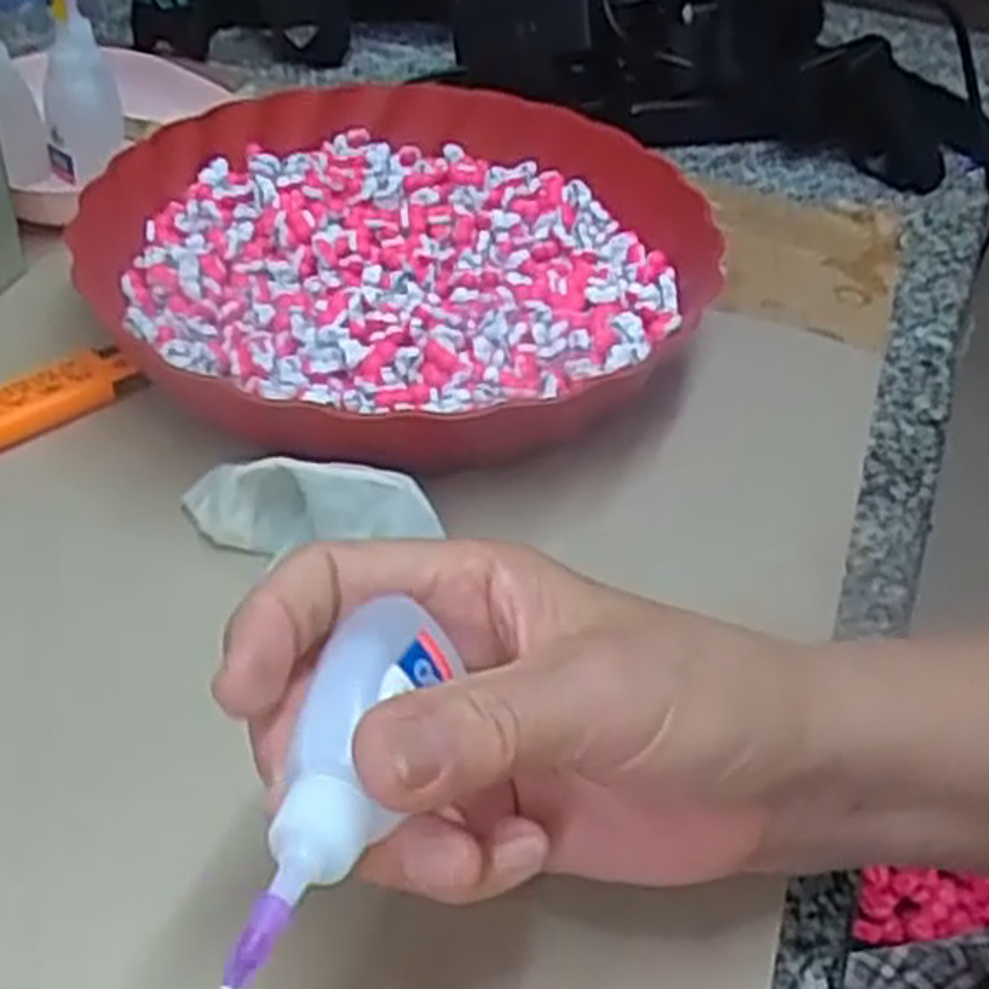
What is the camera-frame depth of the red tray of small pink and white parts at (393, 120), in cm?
46.6
